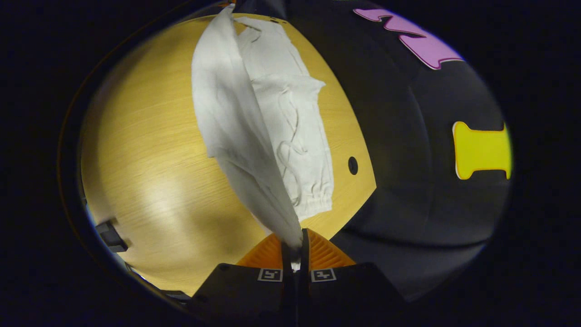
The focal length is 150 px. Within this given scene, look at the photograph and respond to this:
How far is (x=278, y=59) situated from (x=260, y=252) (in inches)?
15.54

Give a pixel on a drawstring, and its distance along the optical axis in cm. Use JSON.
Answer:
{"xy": [296, 200], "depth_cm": 24.6}

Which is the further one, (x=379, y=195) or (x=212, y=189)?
(x=379, y=195)

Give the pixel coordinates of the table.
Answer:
(150, 159)

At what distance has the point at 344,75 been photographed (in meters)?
0.378

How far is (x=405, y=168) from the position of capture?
328mm

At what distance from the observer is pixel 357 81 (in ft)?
1.144

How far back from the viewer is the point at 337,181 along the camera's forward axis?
1.028ft

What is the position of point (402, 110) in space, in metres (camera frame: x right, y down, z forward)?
(0.290, -0.168, 0.267)

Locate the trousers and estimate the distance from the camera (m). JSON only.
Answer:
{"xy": [290, 118], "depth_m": 0.268}

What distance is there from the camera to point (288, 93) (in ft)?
0.849

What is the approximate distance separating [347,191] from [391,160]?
195 millimetres

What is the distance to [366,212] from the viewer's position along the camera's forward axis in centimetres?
46.8

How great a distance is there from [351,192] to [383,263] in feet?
0.976

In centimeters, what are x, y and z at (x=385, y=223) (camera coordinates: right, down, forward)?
(32.8, 22.2, 39.3)

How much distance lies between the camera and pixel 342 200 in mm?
318

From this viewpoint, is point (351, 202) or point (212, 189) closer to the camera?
point (212, 189)

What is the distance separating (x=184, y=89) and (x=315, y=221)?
0.362 metres

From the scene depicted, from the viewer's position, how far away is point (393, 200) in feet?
1.263

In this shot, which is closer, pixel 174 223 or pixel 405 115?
pixel 174 223

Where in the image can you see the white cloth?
[227, 104]
